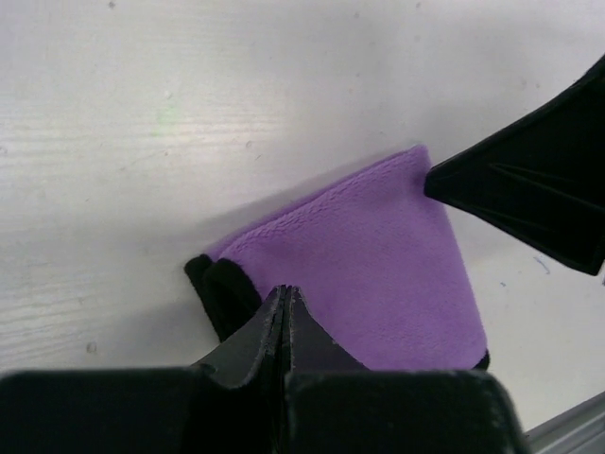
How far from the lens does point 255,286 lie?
170 millimetres

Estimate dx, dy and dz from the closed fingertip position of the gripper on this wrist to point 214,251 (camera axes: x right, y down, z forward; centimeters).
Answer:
(-3.7, -1.4, 2.7)

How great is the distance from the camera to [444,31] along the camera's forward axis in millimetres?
223

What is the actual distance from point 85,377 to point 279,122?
16.6 centimetres

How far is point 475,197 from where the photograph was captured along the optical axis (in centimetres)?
16.4

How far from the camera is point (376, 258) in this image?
7.87 inches

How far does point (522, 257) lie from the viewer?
0.27m

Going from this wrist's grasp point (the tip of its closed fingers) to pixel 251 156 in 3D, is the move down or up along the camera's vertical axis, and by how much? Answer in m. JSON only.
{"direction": "up", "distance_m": 0.060}

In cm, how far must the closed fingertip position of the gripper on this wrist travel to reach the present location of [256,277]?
2.7

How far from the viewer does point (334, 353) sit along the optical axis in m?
0.08

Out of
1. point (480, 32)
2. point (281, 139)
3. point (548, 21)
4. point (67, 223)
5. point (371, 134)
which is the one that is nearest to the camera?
point (67, 223)

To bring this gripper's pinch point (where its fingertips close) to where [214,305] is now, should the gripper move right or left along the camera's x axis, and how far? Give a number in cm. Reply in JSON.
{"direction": "left", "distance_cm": 3.4}

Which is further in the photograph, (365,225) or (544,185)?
(365,225)

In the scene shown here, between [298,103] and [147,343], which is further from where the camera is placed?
[298,103]

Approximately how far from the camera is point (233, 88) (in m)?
0.17

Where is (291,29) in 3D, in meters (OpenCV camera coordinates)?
(-0.009, -0.100, 0.182)

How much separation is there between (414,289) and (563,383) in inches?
8.24

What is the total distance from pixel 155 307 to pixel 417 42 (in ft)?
0.67

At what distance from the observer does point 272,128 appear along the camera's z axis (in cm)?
18.3

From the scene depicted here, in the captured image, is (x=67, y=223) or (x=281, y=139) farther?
(x=281, y=139)

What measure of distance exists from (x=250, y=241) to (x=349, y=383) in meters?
0.14

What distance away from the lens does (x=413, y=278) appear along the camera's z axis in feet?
0.69

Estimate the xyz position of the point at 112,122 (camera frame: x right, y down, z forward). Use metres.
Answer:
(-0.083, -0.045, 0.153)

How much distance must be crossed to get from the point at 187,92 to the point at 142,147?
0.03m

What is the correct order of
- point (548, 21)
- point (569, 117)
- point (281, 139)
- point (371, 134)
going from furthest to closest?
1. point (548, 21)
2. point (371, 134)
3. point (281, 139)
4. point (569, 117)

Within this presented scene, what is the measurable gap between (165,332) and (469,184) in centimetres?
15.4

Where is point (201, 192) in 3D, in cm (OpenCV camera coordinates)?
(-5.0, -1.7, 17.1)
